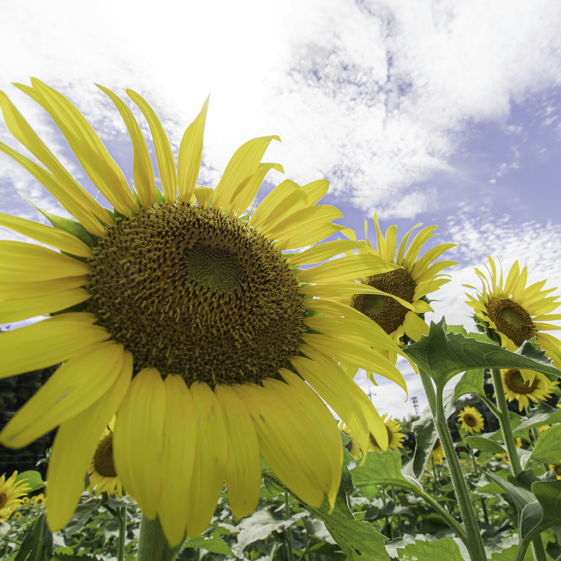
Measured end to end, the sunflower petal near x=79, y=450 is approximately 10.5 centimetres.
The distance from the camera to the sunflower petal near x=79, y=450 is 26.8 centimetres.
